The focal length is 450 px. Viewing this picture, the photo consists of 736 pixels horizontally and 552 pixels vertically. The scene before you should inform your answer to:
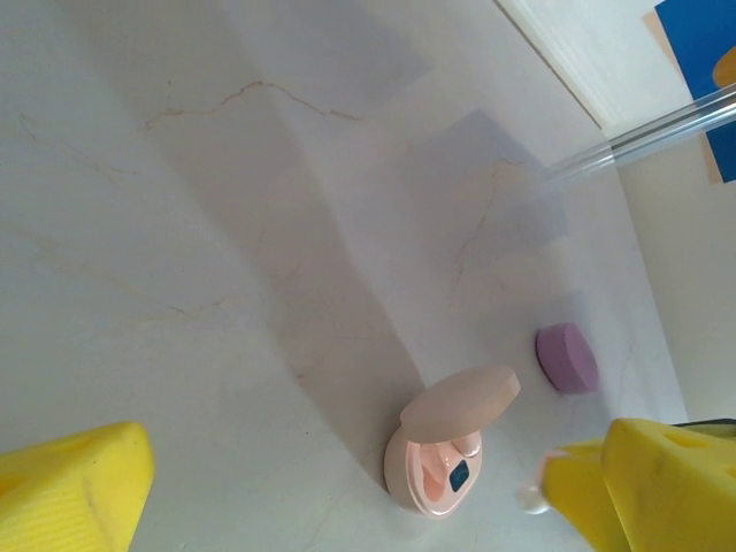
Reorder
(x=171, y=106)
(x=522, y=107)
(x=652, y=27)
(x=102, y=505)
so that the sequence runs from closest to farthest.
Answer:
(x=102, y=505), (x=171, y=106), (x=522, y=107), (x=652, y=27)

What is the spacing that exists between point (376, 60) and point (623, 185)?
27.69 inches

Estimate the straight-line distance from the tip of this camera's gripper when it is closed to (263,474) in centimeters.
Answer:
7.5

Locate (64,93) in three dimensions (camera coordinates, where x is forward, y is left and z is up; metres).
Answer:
(0.138, 0.094, 0.056)

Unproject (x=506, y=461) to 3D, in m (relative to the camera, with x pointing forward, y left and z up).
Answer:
(0.261, -0.080, -0.108)

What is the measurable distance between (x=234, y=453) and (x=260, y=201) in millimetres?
95

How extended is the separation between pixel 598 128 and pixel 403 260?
0.669 m

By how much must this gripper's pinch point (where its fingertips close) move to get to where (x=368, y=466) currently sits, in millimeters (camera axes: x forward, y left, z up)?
(91, 2, -43)

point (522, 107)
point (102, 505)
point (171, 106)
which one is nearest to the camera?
point (102, 505)

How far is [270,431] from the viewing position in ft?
0.515

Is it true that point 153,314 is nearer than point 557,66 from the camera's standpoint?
Yes

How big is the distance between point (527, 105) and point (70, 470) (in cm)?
51.9

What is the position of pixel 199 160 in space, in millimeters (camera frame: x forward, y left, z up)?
(167, 63, 43)

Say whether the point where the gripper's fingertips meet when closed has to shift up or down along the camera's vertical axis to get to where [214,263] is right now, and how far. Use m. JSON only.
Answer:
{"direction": "up", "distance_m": 0.039}

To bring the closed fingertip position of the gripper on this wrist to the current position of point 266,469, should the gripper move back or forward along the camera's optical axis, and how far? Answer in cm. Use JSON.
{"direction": "forward", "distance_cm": 5.8}

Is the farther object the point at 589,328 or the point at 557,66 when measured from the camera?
the point at 557,66

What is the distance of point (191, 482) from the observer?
13.3 centimetres

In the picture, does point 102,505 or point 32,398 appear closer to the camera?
point 102,505

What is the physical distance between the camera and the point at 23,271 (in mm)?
118

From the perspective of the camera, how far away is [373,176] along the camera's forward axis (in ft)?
0.800

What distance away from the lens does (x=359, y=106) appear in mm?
253

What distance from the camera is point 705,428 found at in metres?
0.163

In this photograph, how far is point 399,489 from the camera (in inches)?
7.12

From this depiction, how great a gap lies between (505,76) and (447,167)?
215 millimetres

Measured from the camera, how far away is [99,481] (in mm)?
78

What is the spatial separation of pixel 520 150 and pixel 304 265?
0.316 meters

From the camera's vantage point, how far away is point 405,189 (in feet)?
0.864
